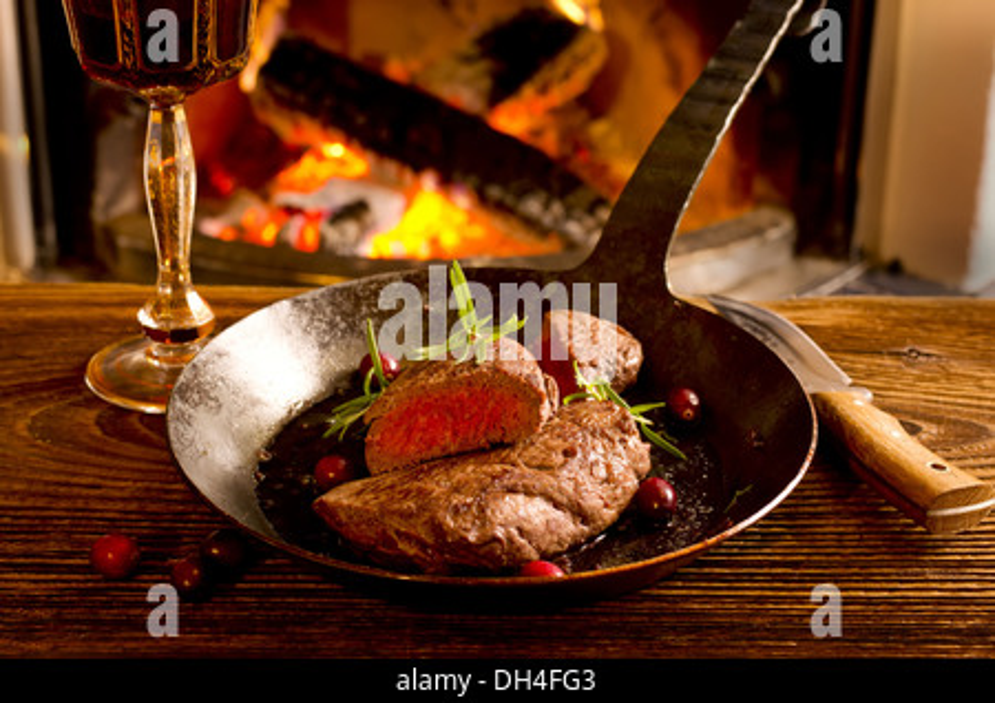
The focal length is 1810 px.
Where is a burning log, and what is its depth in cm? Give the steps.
Location: (421, 140)
Opposite edges: (262, 69), (606, 215)
Size in the image = sqrt((606 - 262)^2 + (215 - 69)^2) = 374 px
True size ≈ 28.6 cm
Depth = focal length * true size / size in the image = 1810 * 28.6 / 374 = 138.4 cm
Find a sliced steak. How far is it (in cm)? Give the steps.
Location: (496, 498)
Opposite edges: (346, 538), (646, 458)
Size in the image = sqrt((646 - 346)^2 + (538 - 458)^2) = 310 px
True size ≈ 11.3 cm
Depth = focal length * true size / size in the image = 1810 * 11.3 / 310 = 66.0 cm
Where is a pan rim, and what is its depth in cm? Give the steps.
Location: (485, 582)
Opposite edges: (171, 454), (759, 520)
Size in the image = sqrt((759 - 171)^2 + (520 - 454)^2) = 592 px
True size ≈ 20.2 cm
Depth = focal length * true size / size in the image = 1810 * 20.2 / 592 = 61.8 cm
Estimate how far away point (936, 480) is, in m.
0.690
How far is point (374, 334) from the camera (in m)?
0.820
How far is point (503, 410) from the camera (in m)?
0.691
